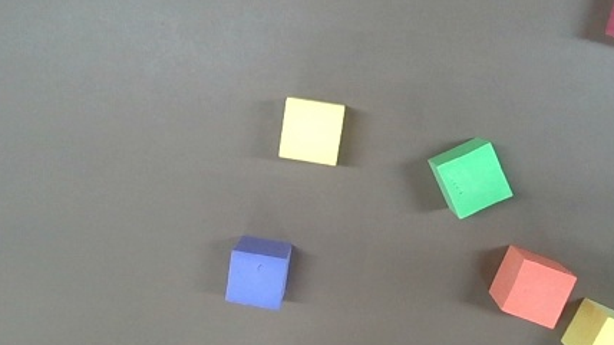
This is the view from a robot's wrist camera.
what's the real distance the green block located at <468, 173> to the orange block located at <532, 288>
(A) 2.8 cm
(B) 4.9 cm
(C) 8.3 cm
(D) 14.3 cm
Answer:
(D) 14.3 cm
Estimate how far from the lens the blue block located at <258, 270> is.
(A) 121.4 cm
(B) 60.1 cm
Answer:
(B) 60.1 cm
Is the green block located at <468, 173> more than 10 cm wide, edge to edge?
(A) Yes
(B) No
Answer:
(B) No
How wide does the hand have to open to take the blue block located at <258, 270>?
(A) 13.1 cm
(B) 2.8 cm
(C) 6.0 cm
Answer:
(C) 6.0 cm
